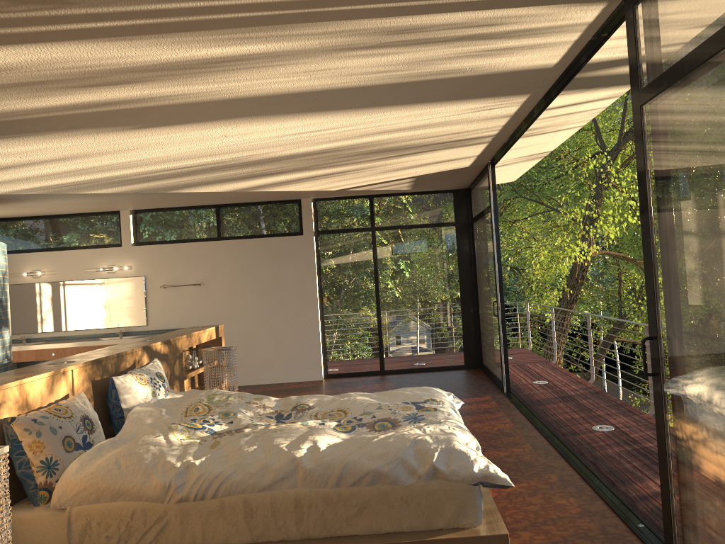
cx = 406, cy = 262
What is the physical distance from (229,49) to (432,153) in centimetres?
323

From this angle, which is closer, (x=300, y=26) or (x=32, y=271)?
(x=300, y=26)

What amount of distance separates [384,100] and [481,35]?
842mm

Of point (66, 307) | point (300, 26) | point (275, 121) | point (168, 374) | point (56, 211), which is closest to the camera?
point (300, 26)

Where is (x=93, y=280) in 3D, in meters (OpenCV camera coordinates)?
(-4.21, 0.25, 8.43)

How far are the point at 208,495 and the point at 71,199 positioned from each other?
10.1 ft

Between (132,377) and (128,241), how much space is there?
212 inches

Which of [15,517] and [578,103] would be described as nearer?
[15,517]

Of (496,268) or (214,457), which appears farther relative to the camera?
(496,268)

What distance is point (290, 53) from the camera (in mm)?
2520

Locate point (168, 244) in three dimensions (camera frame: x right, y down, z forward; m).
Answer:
(-3.23, -0.24, 8.48)

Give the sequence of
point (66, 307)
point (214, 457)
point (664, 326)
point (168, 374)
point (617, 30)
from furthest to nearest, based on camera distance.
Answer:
point (66, 307) > point (168, 374) > point (617, 30) > point (214, 457) > point (664, 326)

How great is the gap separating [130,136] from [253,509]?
6.17ft

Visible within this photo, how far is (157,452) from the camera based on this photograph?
2745mm

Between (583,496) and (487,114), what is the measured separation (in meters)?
2.56

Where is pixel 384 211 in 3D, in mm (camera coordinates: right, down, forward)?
(-306, -708, 8654)

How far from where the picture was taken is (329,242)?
8626 mm

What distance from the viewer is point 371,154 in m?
4.88

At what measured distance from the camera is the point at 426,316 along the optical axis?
8.63 m

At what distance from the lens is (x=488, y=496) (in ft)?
9.67

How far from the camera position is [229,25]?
7.06ft

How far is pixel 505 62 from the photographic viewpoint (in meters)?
3.29

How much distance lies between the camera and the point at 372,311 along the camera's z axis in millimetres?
8617
